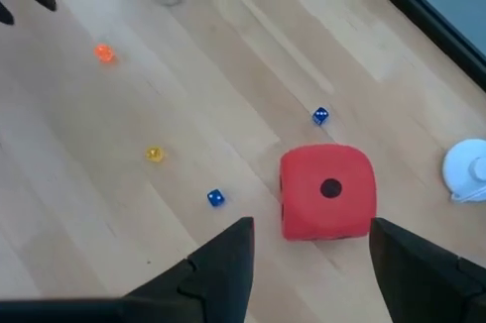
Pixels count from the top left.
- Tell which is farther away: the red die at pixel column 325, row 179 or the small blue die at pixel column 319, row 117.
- the small blue die
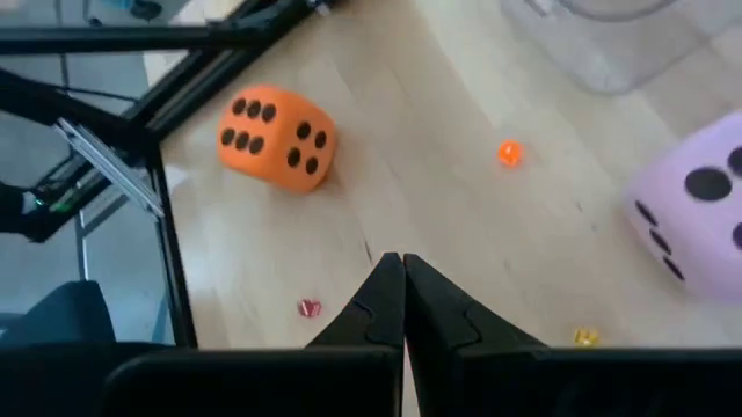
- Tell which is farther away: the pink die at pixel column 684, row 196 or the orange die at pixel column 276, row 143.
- the orange die
